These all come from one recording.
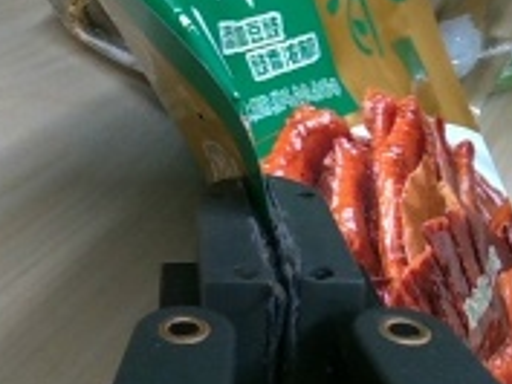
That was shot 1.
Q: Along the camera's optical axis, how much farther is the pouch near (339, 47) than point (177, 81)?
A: 0.049 m
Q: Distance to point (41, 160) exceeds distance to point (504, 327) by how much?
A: 0.047 m
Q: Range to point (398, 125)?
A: 0.144 m
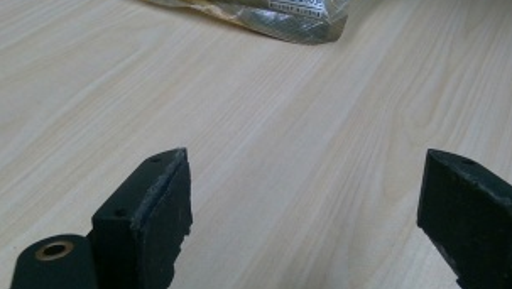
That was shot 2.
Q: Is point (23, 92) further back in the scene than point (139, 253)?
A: yes
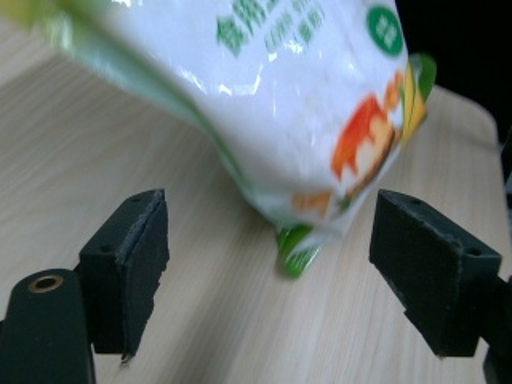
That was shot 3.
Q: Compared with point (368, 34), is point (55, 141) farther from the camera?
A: yes
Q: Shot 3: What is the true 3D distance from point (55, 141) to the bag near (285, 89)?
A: 0.133 m
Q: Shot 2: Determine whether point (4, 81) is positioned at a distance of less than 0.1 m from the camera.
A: no
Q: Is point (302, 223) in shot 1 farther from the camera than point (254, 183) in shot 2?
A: no
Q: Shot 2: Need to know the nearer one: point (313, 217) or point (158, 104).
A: point (313, 217)
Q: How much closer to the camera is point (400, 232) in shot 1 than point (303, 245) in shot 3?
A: 0.040 m
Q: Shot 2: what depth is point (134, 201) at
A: 0.074 m
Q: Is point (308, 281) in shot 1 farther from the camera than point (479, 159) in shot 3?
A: no
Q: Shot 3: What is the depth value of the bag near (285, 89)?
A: 0.127 m
